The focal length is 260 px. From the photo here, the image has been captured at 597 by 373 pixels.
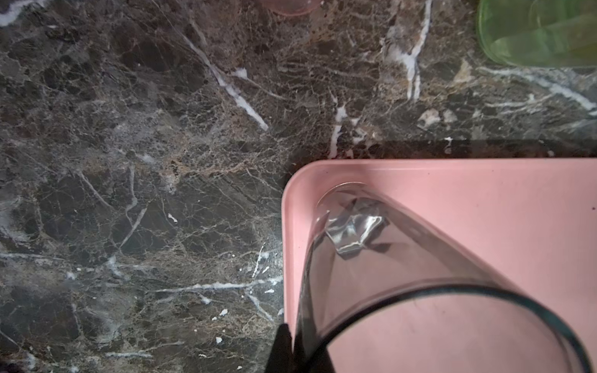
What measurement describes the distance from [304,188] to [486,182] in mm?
144

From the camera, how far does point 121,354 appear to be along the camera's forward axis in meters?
0.257

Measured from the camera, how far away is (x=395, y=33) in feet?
0.602

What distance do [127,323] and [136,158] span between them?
6.06 inches

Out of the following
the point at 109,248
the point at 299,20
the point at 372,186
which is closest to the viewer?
the point at 299,20

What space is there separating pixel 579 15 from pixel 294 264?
0.212 m

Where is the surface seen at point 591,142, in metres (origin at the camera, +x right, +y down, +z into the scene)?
(0.224, -0.031, 0.199)

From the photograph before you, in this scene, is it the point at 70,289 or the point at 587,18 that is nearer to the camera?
the point at 587,18

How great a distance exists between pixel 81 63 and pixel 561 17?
0.290 m

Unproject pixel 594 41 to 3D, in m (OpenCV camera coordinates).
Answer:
(0.128, -0.058, 0.112)

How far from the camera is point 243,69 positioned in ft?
0.626

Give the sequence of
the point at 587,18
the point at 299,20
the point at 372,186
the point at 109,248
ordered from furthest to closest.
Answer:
the point at 109,248
the point at 372,186
the point at 299,20
the point at 587,18

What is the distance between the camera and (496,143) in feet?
0.657

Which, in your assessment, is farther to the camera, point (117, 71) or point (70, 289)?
point (70, 289)

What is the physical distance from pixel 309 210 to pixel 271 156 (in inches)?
2.01

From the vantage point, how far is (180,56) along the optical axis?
0.190 metres

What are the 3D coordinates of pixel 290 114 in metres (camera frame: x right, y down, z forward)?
(-0.007, -0.051, 0.198)

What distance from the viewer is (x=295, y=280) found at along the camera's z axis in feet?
0.748

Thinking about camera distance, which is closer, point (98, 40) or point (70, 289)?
point (98, 40)

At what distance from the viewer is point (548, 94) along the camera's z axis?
191 mm

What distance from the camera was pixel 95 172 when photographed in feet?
0.695

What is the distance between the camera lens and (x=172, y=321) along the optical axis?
9.69 inches

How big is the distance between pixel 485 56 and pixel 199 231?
0.255 metres
